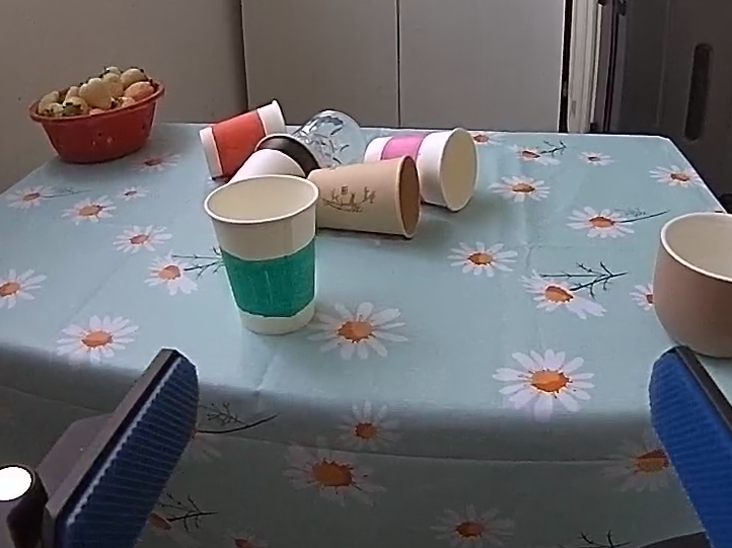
**Judging by the image, how wide do you think the teal-sleeved paper cup near (261, 217) is, in metres? A rough figure will do.**
Approx. 0.06 metres

**What depth does the camera see the teal-sleeved paper cup near (261, 217) at, in metres? A rough figure will do.**
Approx. 0.40 metres

**So how far away from us is the beige cup near (693, 277) in this picture, in metres? A rough figure will do.**
Approx. 0.35 metres

**What's the span of the teal-sleeved paper cup near (261, 217) along its longest direction, in metres? A rough figure will do.**
Approx. 0.11 metres

